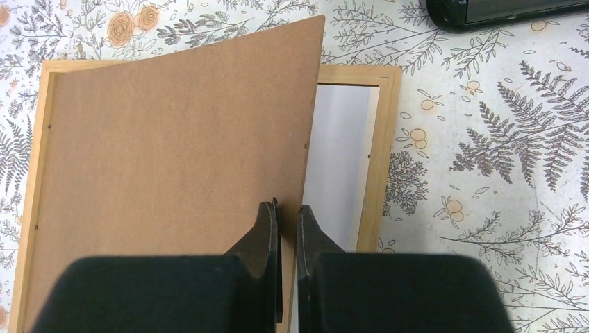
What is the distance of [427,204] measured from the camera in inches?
8.95

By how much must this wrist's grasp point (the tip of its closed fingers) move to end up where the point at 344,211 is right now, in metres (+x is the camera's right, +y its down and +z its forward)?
(0.043, 0.016, 0.098)

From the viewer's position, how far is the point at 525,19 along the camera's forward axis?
8.15 inches

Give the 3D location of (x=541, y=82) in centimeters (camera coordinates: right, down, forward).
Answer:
(17.1, -6.1, 20.6)

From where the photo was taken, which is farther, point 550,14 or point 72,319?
point 550,14

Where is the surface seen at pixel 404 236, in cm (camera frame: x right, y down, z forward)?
(8.5, 5.2, 23.2)

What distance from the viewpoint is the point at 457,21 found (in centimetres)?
20.9

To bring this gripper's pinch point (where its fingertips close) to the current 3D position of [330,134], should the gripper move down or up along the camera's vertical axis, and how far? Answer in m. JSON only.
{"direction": "up", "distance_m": 0.049}

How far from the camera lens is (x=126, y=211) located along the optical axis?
22.9 centimetres

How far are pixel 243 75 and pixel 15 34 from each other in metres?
0.43

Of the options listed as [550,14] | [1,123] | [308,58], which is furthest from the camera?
[1,123]

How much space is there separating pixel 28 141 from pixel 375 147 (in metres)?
0.44

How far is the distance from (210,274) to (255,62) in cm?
15.8

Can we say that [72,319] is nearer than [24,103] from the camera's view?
Yes

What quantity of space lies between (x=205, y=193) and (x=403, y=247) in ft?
0.51

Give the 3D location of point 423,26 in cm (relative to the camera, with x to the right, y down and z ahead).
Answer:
(10.0, -11.3, 23.2)

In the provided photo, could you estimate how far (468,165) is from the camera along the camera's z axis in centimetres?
21.9

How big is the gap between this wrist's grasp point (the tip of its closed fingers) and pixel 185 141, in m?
0.09

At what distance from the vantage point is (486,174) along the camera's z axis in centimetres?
21.5

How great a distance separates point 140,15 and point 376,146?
0.29m

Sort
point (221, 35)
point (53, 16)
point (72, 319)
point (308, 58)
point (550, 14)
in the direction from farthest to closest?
point (53, 16), point (221, 35), point (550, 14), point (308, 58), point (72, 319)

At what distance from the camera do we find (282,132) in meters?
0.16

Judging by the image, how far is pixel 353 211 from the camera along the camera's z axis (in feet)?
0.81

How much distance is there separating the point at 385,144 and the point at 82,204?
0.896 feet

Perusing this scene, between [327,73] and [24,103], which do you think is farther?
[24,103]

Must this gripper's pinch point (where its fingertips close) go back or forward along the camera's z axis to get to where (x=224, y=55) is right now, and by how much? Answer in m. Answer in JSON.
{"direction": "forward", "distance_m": 0.036}

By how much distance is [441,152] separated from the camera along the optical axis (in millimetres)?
225
